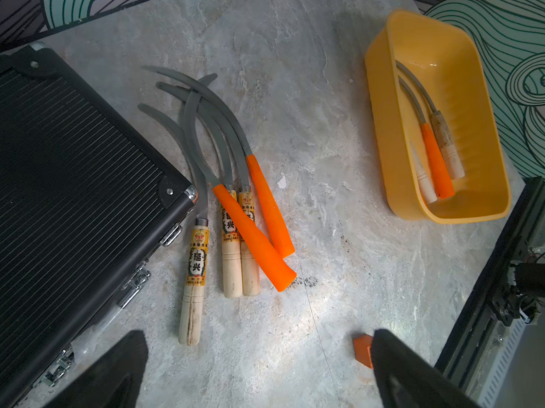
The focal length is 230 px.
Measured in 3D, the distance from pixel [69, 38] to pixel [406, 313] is 24.4 inches.
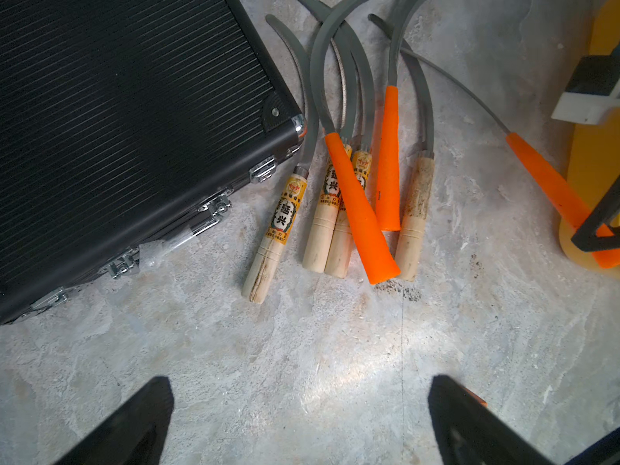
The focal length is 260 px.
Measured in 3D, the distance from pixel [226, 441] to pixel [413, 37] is 18.4 inches.
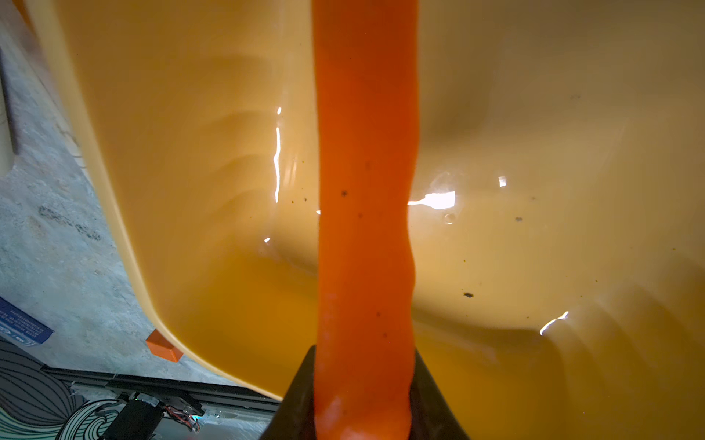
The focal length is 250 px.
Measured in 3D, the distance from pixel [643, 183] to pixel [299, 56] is 6.1 inches.
